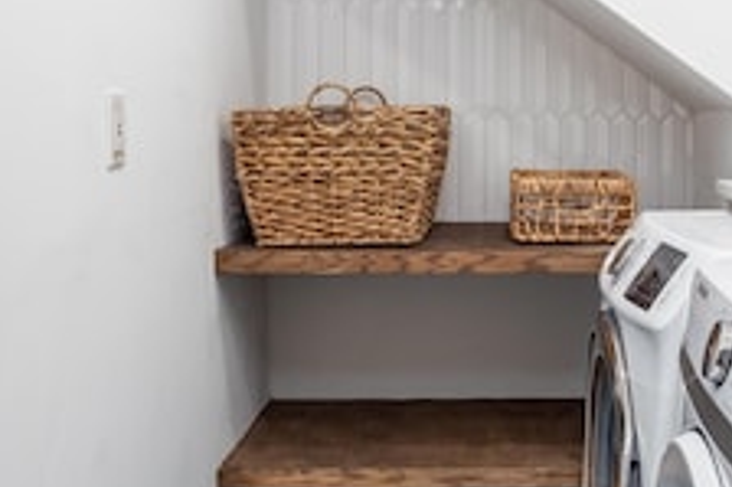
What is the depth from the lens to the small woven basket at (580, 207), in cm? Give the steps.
Edges: (508, 206), (637, 208)
True span across the view ≈ 27.1 cm
Span in the image = √((637 - 508)² + (208 - 206)²) = 129 px
Focal length ≈ 980 px
Distance from the camera = focal length · true span / span in the image = 980 · 27.1 / 129 = 205.9 cm
